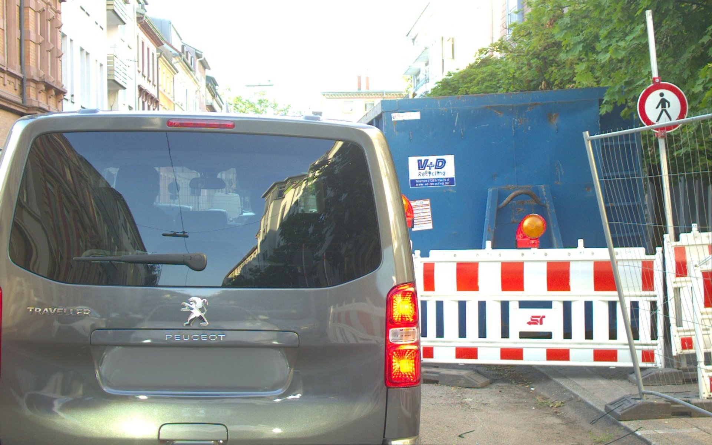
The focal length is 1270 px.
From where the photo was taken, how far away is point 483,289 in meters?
11.0

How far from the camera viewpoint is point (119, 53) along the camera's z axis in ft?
178

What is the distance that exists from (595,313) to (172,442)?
830 centimetres

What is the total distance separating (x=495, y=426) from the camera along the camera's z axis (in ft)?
29.7

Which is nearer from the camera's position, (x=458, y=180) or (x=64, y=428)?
(x=64, y=428)

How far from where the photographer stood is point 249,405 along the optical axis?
15.7ft

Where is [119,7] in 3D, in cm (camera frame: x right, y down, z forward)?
(-927, -828, 5041)

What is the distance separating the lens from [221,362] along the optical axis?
4.83m

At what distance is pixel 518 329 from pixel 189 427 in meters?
7.06

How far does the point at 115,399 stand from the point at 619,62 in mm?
9327

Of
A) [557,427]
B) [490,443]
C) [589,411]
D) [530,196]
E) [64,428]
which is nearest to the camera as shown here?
[64,428]

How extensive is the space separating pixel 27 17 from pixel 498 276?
25038 mm

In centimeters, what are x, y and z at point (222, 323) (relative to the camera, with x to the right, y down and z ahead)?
(-50, 40, 479)

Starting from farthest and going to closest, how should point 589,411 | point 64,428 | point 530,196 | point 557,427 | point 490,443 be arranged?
point 530,196, point 589,411, point 557,427, point 490,443, point 64,428

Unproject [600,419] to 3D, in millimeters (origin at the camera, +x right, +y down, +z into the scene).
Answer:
(1909, 1547, 9838)

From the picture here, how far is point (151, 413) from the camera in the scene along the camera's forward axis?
4.76m

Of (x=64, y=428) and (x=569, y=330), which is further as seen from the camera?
(x=569, y=330)

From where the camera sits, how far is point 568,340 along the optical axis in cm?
1328

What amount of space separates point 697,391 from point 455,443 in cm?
160

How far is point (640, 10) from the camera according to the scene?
11.7 metres

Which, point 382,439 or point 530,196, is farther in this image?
point 530,196

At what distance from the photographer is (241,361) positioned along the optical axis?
4.84 meters

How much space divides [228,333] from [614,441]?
434cm
